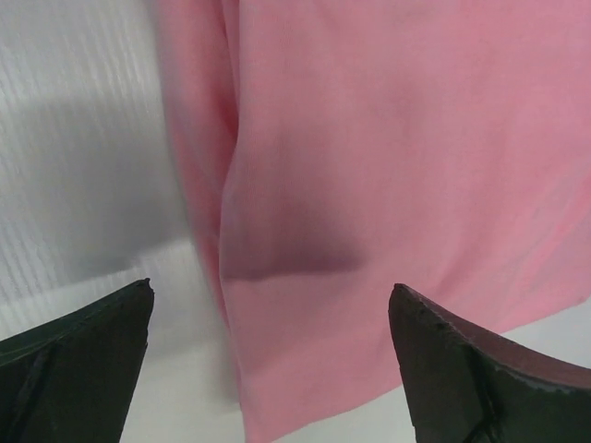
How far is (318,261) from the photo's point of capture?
0.545 feet

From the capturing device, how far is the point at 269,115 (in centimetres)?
13.8

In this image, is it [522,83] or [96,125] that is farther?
[522,83]

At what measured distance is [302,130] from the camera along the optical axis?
14.3cm

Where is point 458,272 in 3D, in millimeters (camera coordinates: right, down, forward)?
(83, 26, 203)

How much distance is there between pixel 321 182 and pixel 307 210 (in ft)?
0.041

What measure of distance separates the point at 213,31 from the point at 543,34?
0.461 feet

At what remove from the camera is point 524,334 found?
0.941 feet

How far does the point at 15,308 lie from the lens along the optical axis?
0.148 m

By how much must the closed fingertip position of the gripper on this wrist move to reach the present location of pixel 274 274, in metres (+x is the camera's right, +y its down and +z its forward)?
(0.000, -0.004, 0.016)

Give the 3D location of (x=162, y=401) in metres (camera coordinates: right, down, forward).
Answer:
(-0.064, 0.087, 0.189)

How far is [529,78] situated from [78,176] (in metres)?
0.192

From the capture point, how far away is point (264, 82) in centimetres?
13.3

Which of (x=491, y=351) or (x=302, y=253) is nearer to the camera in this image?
(x=491, y=351)

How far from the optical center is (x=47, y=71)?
125 millimetres

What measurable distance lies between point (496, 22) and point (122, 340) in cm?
18.2

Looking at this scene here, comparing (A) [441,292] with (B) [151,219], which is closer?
(B) [151,219]

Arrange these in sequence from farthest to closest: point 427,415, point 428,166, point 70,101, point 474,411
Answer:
point 428,166, point 70,101, point 427,415, point 474,411

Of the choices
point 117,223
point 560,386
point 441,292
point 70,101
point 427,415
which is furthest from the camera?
point 441,292

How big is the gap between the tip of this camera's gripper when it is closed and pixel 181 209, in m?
0.049

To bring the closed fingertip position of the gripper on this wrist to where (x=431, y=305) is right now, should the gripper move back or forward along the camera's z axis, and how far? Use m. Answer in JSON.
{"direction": "back", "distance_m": 0.029}

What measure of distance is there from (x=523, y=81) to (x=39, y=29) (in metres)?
0.189

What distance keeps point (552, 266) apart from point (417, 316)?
0.181 metres

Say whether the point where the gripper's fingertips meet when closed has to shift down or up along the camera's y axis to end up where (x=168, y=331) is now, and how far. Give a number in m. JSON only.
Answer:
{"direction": "down", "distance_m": 0.024}

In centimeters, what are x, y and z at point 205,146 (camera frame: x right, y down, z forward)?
(-3.4, -2.8, 14.7)

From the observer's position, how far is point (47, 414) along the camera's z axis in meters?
0.082

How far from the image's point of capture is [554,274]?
0.252 metres
